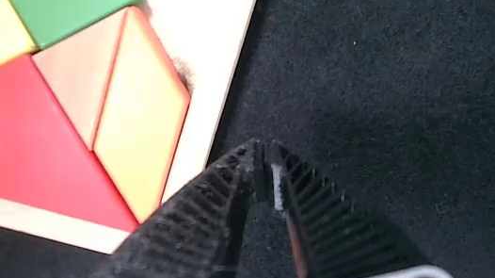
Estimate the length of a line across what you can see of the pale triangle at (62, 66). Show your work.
Real size ≈ 2.4 cm
Edges: (32, 58), (107, 78)
Size in the image = √((107 − 32)² + (78 − 58)²) = 78 px
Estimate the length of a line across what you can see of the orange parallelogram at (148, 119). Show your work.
Real size ≈ 2.6 cm
Edges: (103, 108), (181, 127)
Size in the image = √((181 − 103)² + (127 − 108)²) = 80 px
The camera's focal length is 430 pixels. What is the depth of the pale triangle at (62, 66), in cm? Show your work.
Distance from the camera = focal length × real size ÷ size in the image = 430 × 2.4 ÷ 78 = 13.2 cm
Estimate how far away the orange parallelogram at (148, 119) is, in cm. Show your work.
Distance from the camera = focal length × real size ÷ size in the image = 430 × 2.6 ÷ 80 = 14.0 cm
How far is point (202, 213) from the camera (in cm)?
9.9
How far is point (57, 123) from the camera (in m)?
0.140
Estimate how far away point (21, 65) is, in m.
0.137
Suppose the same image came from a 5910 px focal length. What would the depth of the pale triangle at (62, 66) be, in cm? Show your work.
Distance from the camera = focal length × real size ÷ size in the image = 5910 × 2.4 ÷ 78 = 181.8 cm
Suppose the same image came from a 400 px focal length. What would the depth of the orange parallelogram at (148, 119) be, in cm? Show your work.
Distance from the camera = focal length × real size ÷ size in the image = 400 × 2.6 ÷ 80 = 13.0 cm
